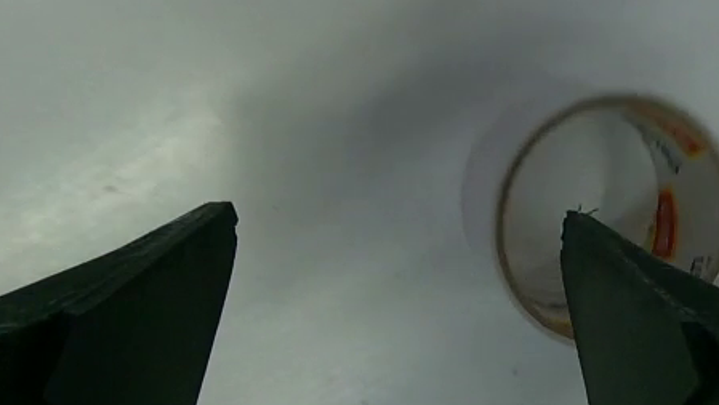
Relative to the gripper, the roll at (617, 212) is on the right.
The depth of the roll at (617, 212) is 25.4 cm.
